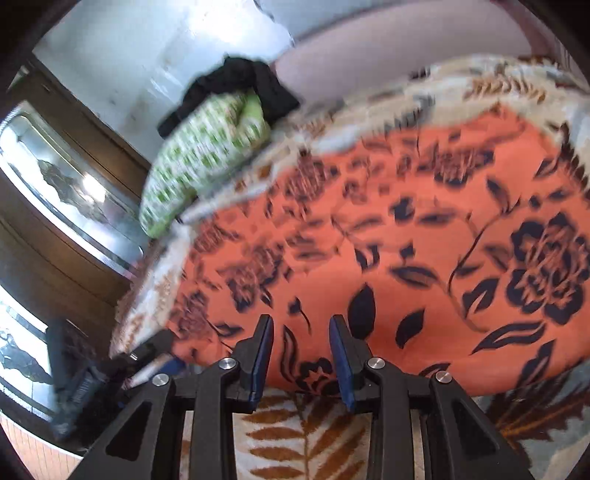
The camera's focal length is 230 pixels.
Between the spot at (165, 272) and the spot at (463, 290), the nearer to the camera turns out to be the spot at (463, 290).
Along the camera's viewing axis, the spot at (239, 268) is two hundred thirty-one millimetres out.
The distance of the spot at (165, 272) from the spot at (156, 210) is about two hundred one millimetres.
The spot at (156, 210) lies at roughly five hundred forty-three millimetres from the camera.
